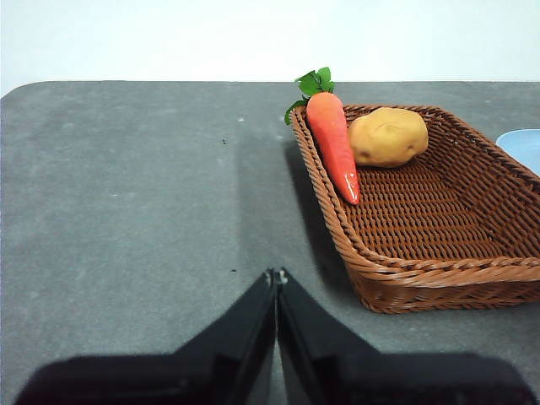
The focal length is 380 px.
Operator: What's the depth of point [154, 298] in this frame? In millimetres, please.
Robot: 274 millimetres
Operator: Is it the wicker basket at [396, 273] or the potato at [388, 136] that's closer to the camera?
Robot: the wicker basket
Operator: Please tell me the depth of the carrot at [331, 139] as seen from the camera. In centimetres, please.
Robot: 39.1 centimetres
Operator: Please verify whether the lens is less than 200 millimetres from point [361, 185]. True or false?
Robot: false
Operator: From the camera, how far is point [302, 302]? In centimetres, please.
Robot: 10.2 centimetres
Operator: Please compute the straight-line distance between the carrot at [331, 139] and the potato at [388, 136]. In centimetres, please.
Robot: 6.2 centimetres
